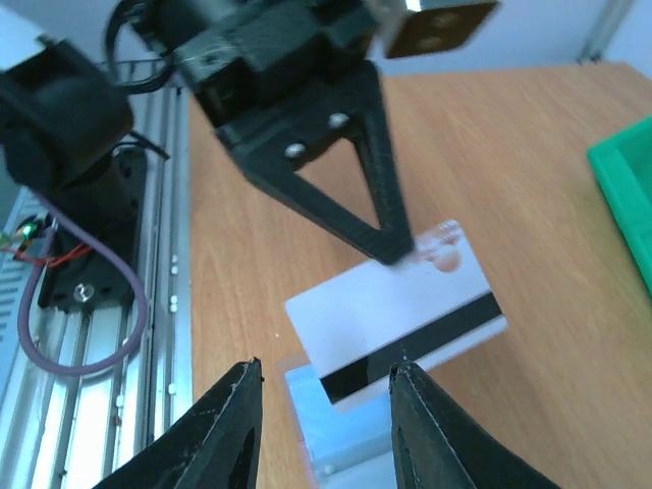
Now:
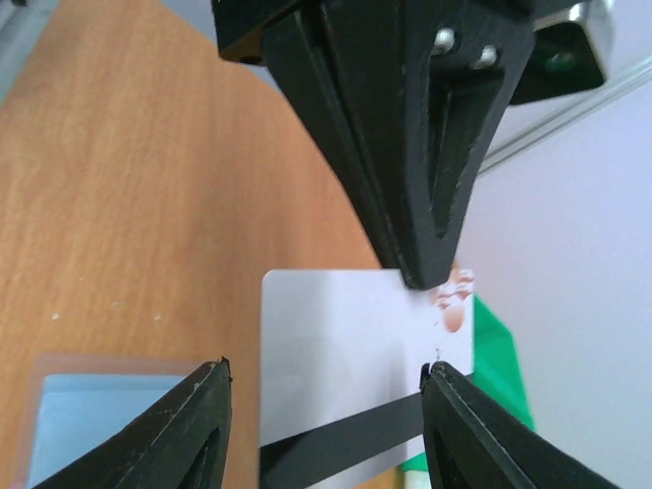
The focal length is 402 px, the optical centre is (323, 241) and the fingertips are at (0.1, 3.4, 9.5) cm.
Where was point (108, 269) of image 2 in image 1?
[295, 289]
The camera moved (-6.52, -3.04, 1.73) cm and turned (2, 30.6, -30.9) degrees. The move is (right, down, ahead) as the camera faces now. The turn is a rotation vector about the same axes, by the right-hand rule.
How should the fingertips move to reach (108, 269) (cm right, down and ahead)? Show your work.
Match in image 1: (295, 289)
Lens distortion: small
With the camera's turn undone = (295, 289) rotated by (-2, -30.6, 30.9) degrees = (25, 222)
Disparity in x = 25 − 108 = -83 px
Pixels from centre = 25 − 323 = -298 px
Depth = (focal length × move right − pixels from centre × move ahead) ÷ disparity = (402 × (-6.52) − (-298) × 1.73) ÷ (-83) = (-2621.04 − (-515.54)) ÷ (-83) = -2105.5 ÷ (-83) = 25.4 cm
Right of the camera = (x − centre x) × depth ÷ focal length = (108 − 323) × 25.4 ÷ 402 = -13.6 cm
Down from the camera = (y − centre y) × depth ÷ focal length = (269 − 241) × 25.4 ÷ 402 = 1.8 cm
Offset = (right, down, depth) − fingertips = (-13.6, 1.8, 25.4) − (0.1, 3.4, 9.5) = (-13.7, -1.6, 15.9) cm
Is that point where the fingertips would close? no
